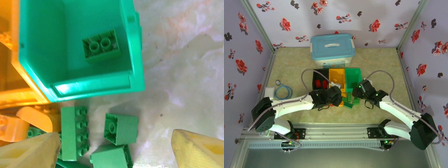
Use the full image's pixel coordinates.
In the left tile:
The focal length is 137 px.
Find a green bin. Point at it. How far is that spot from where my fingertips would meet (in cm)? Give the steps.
Where the fingertips would meet: at (115, 137), depth ~ 9.3 cm
Green bin: at (138, 63), depth ~ 13.1 cm
Ahead = object depth - fingertip depth = 13.1 - 9.3 = 3.8 cm
Right of the fingertips ~ 2.3 cm
Down from the fingertips ~ -5.7 cm
Straight-line distance = sqrt(ahead**2 + right**2 + down**2) = sqrt(3.8**2 + 2.3**2 + (-5.7)**2) = 7.2 cm
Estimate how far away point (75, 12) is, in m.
0.223
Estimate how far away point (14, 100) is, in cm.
18.6
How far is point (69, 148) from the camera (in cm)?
16.2
